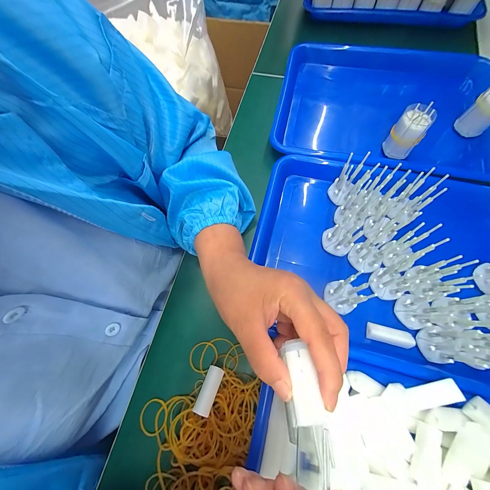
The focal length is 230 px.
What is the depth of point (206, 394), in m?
0.243
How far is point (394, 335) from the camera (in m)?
0.255
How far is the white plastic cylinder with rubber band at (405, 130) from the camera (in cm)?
32.7
